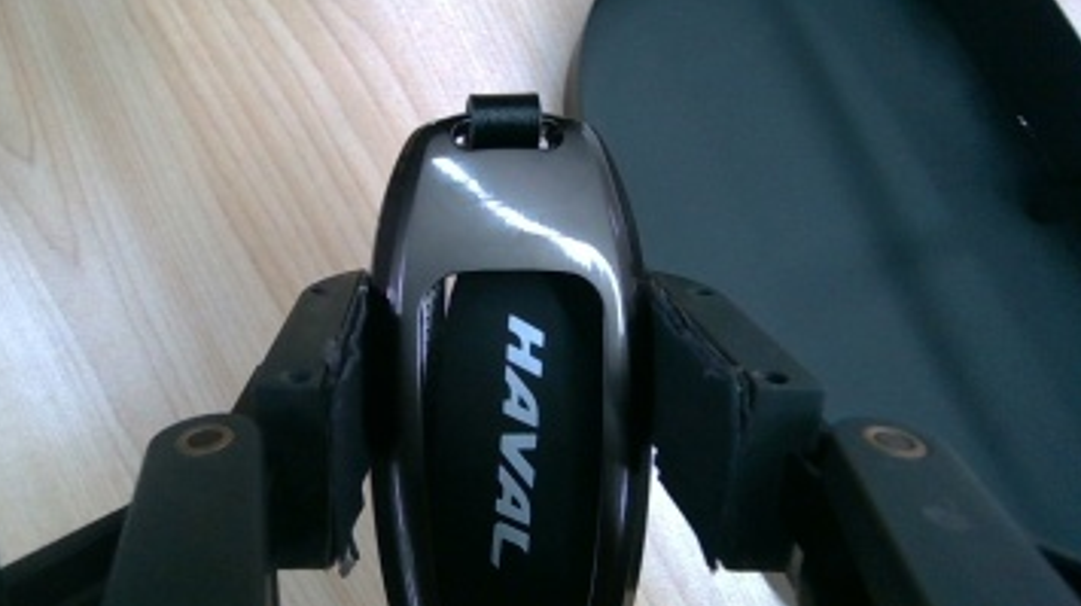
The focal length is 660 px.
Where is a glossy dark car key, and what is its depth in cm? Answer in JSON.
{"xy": [510, 436], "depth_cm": 8.8}
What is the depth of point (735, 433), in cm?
7.1
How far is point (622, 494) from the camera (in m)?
0.088
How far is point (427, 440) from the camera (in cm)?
9.0
